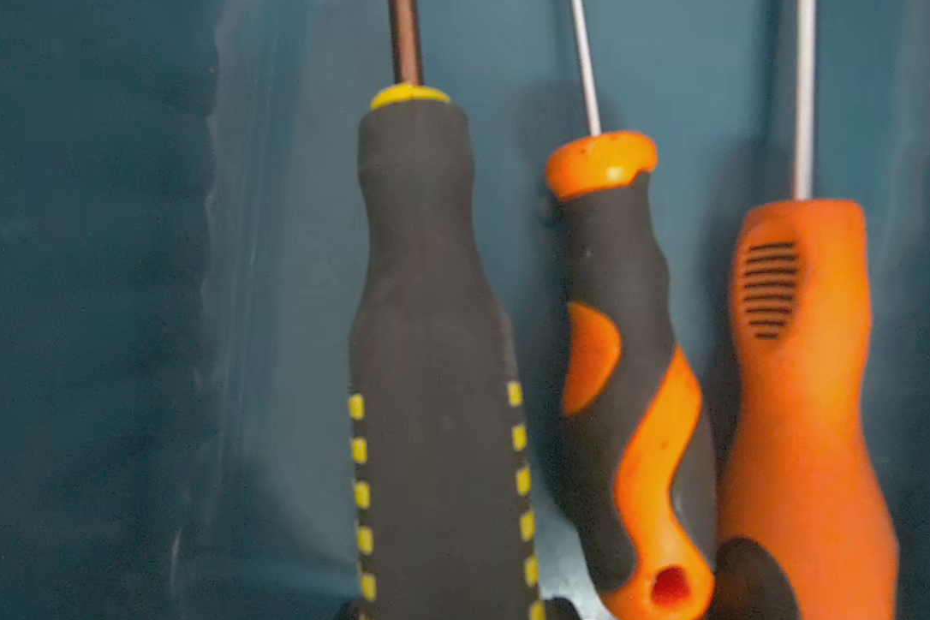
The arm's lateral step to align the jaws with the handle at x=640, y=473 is 1.4 inches to the right.
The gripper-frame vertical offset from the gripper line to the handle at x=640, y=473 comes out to 0.7 inches up.
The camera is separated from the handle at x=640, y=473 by 3.8 inches.
